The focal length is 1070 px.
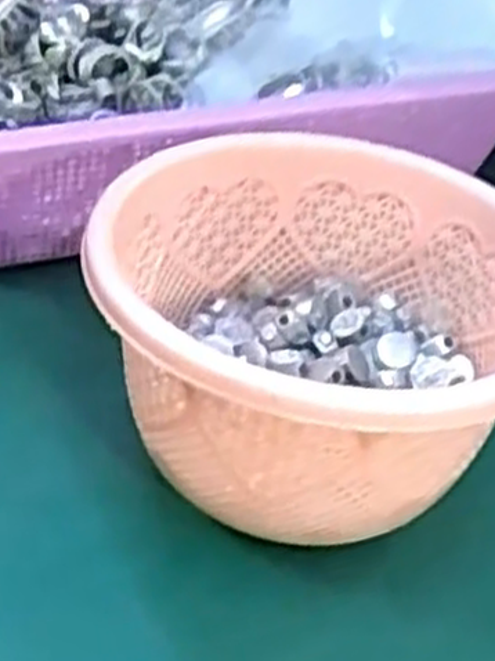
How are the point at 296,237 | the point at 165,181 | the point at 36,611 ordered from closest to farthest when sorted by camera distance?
the point at 36,611 → the point at 165,181 → the point at 296,237

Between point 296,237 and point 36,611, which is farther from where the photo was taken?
point 296,237

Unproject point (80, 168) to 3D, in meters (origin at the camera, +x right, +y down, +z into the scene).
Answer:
(-0.064, -0.062, 0.412)

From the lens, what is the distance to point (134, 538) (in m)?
0.356

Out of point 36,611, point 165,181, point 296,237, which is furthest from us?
point 296,237

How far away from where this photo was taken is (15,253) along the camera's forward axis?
0.441 metres

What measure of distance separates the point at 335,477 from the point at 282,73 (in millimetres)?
253

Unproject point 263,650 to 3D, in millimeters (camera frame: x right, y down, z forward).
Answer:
(5, 101, 334)

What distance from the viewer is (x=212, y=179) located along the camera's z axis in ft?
1.267

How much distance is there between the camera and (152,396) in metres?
0.320

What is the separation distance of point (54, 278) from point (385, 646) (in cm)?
20.8

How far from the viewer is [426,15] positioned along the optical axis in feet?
1.753

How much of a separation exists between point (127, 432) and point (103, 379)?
0.085ft

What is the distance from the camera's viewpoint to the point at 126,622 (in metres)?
0.337

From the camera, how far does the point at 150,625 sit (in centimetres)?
33.7

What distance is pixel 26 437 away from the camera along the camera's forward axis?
1.251ft

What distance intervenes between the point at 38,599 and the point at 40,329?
12.5cm

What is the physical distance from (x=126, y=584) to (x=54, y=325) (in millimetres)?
123

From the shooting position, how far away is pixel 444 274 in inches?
15.56

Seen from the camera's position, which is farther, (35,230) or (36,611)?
(35,230)

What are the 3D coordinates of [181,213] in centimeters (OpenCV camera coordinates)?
(-2.4, -4.1, 38.5)

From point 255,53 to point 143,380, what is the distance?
0.853ft
